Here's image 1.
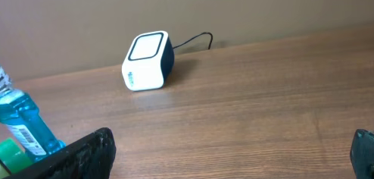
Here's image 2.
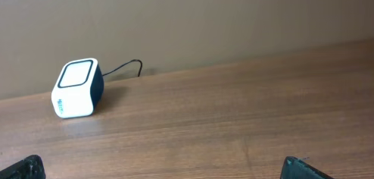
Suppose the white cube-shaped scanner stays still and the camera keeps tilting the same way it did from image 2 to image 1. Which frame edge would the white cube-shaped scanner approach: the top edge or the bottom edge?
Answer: The top edge.
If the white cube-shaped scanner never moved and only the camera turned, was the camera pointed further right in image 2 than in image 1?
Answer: Yes.
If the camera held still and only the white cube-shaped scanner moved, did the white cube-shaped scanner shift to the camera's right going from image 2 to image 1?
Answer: Yes.
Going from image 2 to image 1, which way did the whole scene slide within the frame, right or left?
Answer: Right.
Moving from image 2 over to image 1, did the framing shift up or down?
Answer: Down.
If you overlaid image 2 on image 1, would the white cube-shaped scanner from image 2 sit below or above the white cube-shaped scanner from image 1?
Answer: Below.
